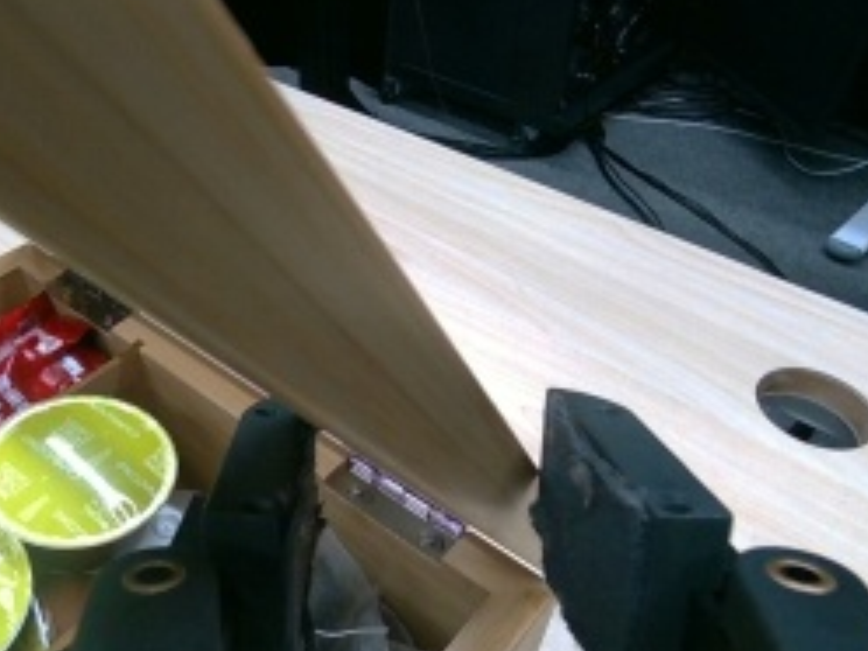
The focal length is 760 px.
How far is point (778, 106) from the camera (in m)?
1.630
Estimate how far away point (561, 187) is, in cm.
168.7
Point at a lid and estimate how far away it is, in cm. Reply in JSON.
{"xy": [82, 103], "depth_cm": 4.2}
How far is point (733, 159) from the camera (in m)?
1.787
